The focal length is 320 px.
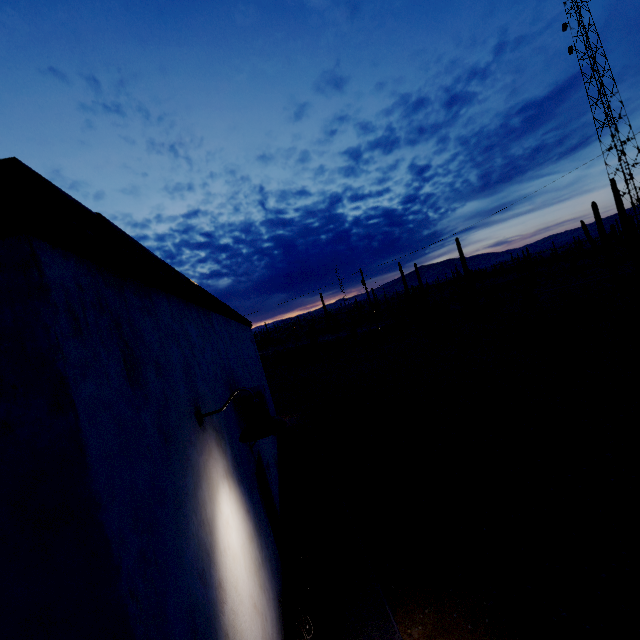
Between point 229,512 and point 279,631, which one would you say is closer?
point 229,512

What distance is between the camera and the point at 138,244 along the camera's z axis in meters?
2.35

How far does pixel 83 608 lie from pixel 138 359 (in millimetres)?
1175

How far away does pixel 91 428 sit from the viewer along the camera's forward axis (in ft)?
4.45

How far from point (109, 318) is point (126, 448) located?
0.71 meters

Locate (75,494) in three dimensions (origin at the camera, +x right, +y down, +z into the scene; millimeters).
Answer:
(-978, 698, 1280)

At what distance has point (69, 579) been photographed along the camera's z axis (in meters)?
1.26

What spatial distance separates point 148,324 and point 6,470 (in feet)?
4.00

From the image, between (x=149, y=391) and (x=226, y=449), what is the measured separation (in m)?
1.82

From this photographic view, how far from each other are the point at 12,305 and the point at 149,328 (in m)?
1.06

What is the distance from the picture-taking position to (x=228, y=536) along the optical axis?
2.74 meters

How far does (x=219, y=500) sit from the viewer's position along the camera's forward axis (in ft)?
9.12

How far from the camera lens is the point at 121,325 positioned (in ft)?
6.26

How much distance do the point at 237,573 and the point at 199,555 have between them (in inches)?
35.2

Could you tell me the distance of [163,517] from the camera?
5.70ft

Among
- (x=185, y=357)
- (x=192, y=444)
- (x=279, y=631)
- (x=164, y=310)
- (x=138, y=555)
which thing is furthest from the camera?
(x=279, y=631)

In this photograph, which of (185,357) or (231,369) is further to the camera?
(231,369)

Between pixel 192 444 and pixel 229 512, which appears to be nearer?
pixel 192 444

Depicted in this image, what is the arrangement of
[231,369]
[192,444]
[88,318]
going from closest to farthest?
1. [88,318]
2. [192,444]
3. [231,369]

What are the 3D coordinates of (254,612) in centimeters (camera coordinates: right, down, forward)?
(-58, 260, 284)

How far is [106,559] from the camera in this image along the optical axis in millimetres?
1284

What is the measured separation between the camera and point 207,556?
2.17 meters

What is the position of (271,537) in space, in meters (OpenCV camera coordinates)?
(-0.71, 3.18, 4.67)
